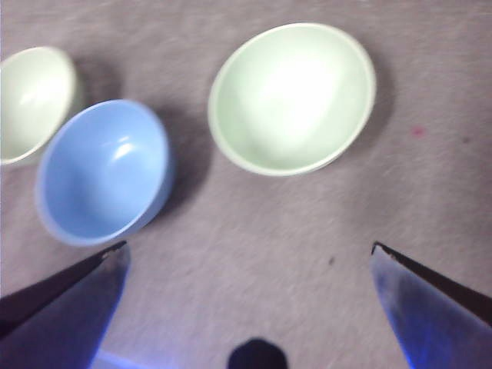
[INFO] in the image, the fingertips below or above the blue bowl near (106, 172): below
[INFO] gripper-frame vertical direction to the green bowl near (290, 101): up
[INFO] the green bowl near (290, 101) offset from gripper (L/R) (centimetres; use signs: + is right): 3.9
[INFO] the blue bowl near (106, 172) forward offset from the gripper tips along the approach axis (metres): 0.249
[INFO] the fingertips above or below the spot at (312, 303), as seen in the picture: above
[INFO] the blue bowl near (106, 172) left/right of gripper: left
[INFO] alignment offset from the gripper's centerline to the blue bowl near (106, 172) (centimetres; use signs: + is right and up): (-16.1, -5.6)
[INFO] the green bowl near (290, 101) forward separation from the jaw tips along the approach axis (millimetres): 234
